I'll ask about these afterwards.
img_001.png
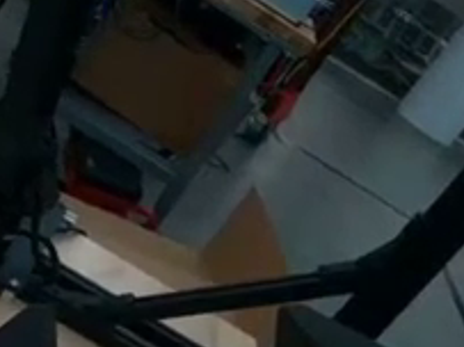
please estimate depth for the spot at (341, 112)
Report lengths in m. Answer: The camera is 5.93 meters from the spot at (341, 112).
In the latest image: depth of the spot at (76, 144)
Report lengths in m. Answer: 2.65 meters from the camera.
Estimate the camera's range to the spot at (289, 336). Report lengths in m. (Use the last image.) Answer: Around 0.10 meters.
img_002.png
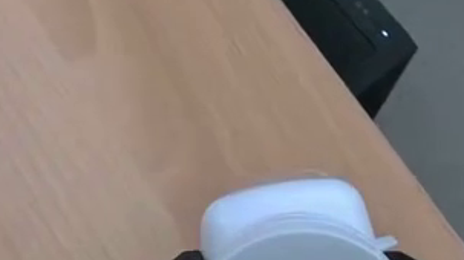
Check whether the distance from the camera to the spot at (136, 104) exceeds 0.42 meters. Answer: no
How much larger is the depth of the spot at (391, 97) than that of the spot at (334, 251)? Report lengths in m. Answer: I'd say 1.00 meters.
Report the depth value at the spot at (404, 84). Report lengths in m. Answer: Around 1.08 meters.
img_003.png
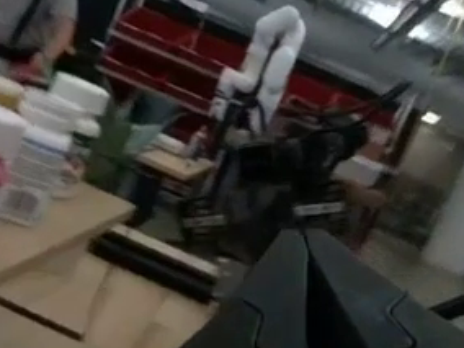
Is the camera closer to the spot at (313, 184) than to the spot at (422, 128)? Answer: yes
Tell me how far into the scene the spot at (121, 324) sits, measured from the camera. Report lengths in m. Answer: I'd say 0.60 meters.
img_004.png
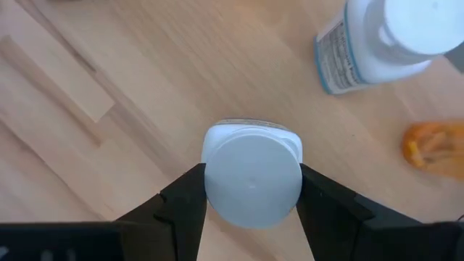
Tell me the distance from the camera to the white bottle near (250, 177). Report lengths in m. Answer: I'd estimate 0.09 meters.
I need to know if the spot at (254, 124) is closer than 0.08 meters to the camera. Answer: no
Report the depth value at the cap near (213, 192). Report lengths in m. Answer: Approximately 0.09 meters.
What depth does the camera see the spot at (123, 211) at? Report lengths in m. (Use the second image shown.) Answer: The spot at (123, 211) sits about 0.19 meters away.
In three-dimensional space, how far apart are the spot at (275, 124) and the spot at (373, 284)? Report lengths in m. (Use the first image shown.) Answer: Around 4.48 meters, point to point.
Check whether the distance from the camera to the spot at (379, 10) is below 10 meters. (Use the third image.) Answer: yes
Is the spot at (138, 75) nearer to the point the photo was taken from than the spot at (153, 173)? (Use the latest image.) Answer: yes
